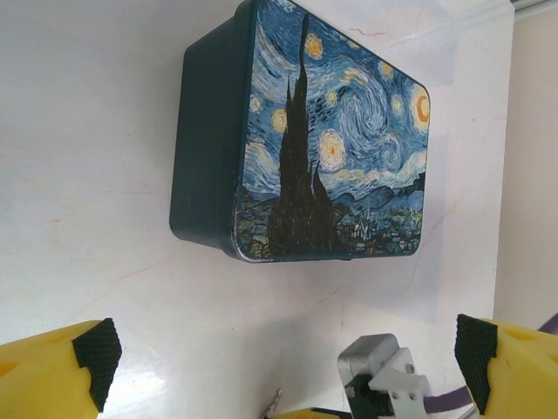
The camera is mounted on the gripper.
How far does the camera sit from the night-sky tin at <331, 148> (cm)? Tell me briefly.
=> Somewhere near 19.0cm.
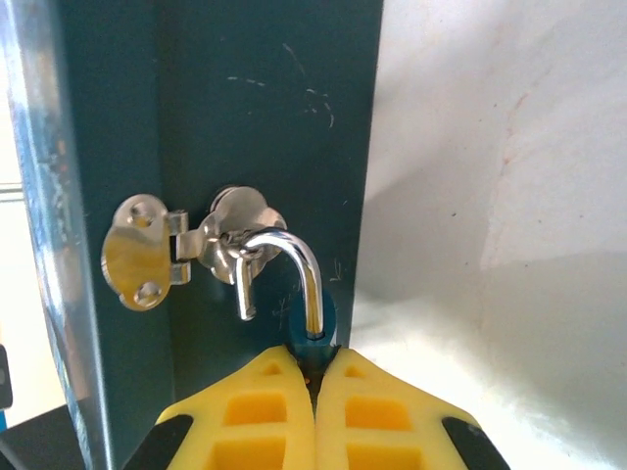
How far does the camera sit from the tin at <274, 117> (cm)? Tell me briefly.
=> Somewhere near 8.5cm.
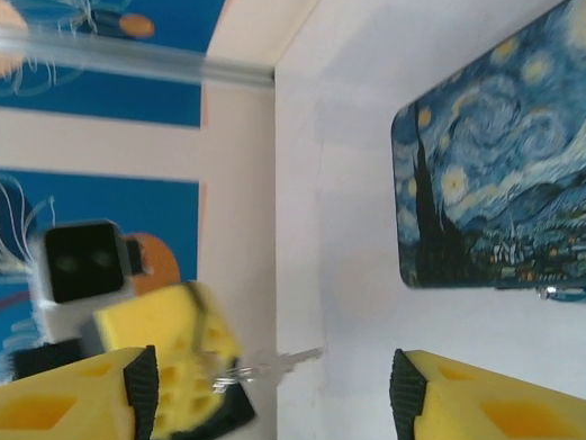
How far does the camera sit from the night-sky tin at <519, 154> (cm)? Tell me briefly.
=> Somewhere near 22.4cm.
